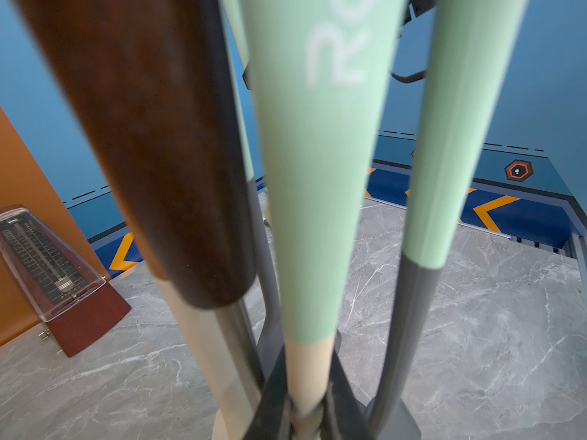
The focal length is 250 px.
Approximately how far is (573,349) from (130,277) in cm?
72.8

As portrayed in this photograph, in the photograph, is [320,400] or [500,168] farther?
[500,168]

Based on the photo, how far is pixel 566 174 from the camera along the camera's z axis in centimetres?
44.5

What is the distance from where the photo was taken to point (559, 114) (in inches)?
16.62

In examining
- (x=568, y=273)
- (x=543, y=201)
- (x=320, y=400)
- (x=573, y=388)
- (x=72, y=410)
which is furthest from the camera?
(x=543, y=201)

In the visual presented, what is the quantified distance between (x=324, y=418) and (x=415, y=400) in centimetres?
29.3

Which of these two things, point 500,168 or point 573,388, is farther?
point 500,168

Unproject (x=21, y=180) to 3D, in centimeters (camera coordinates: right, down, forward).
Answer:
(-41.4, -5.6, 40.3)

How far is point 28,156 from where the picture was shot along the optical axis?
400 millimetres

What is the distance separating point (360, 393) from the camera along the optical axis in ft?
0.99

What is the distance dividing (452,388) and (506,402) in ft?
0.18

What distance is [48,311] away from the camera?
36.0cm

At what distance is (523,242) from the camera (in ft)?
1.61

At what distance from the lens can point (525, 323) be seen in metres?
0.34

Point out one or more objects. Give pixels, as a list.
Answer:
- hanging mint-handled utensil [318, 171]

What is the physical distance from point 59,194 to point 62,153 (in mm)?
65

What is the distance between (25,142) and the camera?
1.291ft

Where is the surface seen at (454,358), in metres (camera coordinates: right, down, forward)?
(0.216, 0.174, 0.317)
